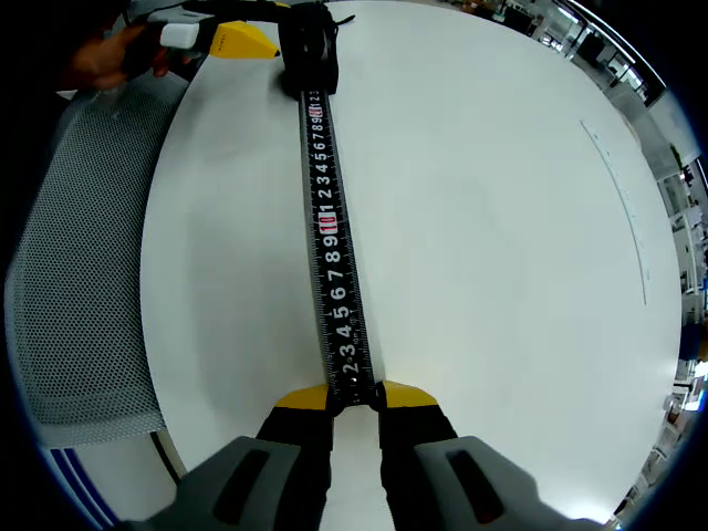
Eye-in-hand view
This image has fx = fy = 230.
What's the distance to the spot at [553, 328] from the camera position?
5.1 in
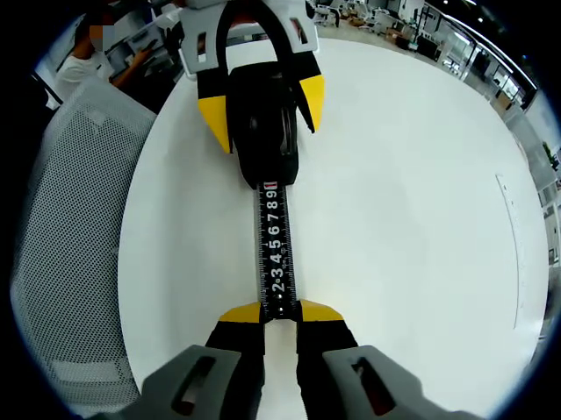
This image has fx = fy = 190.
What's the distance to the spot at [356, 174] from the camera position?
6.2 in
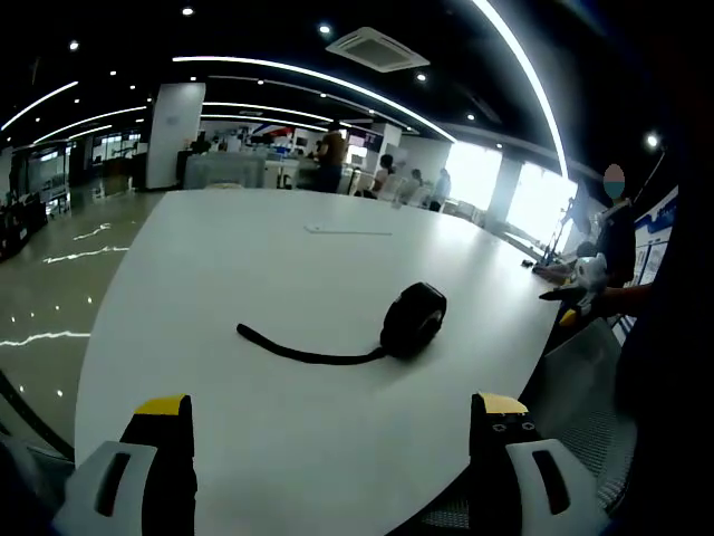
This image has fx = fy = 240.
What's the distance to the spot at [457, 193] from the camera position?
195.3 in
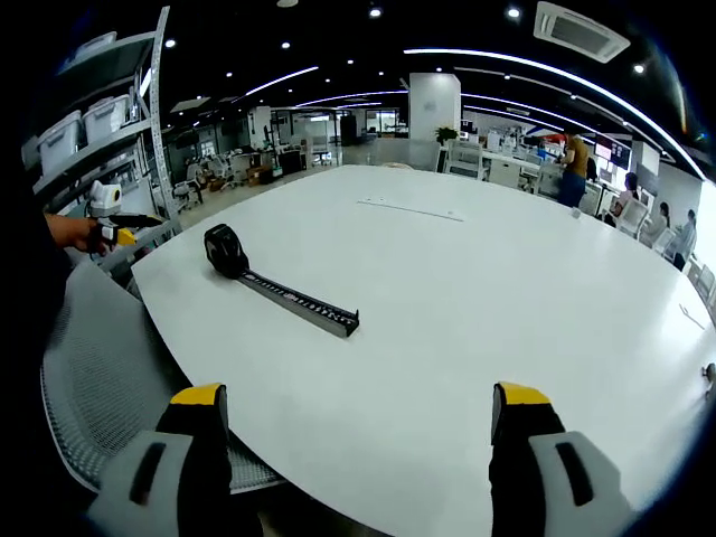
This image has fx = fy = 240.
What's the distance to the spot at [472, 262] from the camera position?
14.8 in
